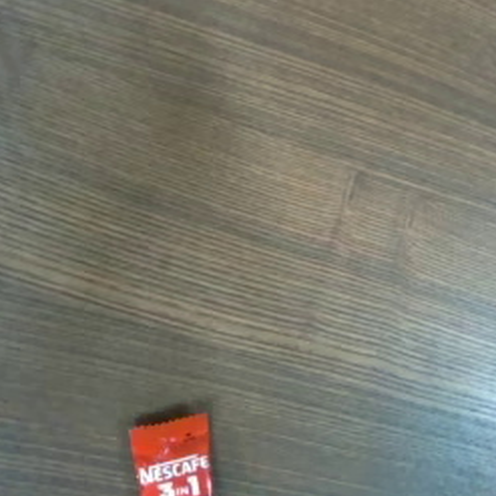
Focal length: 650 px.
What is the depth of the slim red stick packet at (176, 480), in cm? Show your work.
Physical span ≈ 2.9 cm
Edge pixels: (142, 484), (210, 477)
Span in the image = sqrt((210 - 142)^2 + (484 - 477)^2) = 68 px
Depth = focal length * physical span / span in the image = 650 * 2.9 / 68 = 27.7 cm
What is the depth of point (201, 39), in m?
0.314
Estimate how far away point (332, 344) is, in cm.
31.7
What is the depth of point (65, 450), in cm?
27.7
